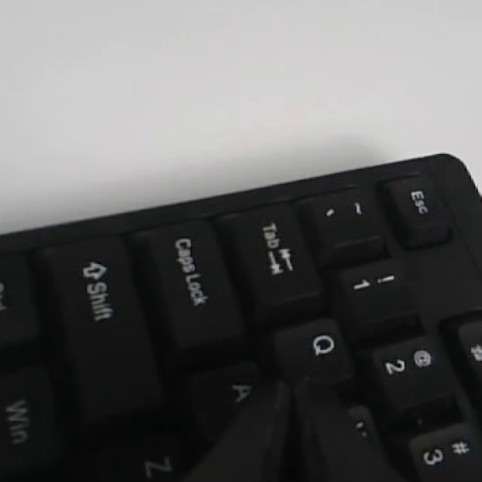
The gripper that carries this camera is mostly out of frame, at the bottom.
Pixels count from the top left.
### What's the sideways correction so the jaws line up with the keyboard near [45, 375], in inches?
Left by 1.8 in

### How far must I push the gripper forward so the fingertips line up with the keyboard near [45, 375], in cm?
0.9 cm

